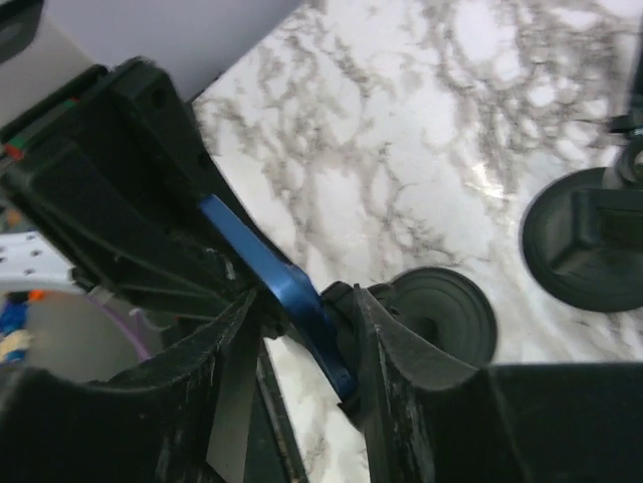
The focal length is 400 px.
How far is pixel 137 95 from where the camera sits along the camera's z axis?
147mm

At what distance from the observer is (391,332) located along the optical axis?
98mm

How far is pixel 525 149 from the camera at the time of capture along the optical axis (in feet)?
1.135

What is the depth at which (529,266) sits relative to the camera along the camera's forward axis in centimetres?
32.1

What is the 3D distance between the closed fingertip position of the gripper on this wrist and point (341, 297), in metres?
0.032

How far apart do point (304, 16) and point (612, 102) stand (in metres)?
0.366

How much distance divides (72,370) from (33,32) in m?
0.605

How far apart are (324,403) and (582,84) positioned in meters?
0.375

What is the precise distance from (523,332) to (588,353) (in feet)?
0.150

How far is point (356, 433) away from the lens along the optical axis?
0.375 m

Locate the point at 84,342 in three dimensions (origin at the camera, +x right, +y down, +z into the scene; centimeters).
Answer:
(-36.5, 15.1, 59.5)

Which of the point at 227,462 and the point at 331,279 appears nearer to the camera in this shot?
the point at 227,462

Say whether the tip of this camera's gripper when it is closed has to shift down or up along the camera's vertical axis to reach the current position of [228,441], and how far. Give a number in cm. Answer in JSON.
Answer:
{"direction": "down", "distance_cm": 2.7}

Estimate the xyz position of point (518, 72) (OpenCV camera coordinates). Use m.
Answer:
(0.180, -0.157, 0.361)

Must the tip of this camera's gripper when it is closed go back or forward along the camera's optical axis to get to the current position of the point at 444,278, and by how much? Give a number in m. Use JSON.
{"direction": "forward", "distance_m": 0.202}

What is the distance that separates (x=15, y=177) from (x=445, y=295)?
30.9cm

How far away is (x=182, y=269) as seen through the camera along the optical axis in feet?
0.546

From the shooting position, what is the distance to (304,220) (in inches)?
17.64

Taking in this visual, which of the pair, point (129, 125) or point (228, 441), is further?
point (129, 125)

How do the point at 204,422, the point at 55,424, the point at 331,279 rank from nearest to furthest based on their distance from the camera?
the point at 55,424 → the point at 204,422 → the point at 331,279

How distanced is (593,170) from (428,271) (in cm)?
15.3

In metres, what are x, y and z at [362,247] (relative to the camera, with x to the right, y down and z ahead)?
(0.039, 0.003, 0.407)

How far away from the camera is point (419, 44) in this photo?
417 mm

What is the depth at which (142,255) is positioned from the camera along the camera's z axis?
0.157 meters

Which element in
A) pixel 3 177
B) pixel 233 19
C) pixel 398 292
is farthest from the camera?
pixel 233 19

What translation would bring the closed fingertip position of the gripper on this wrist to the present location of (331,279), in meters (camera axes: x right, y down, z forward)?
(0.013, 0.018, 0.269)

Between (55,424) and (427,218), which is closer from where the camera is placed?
(55,424)
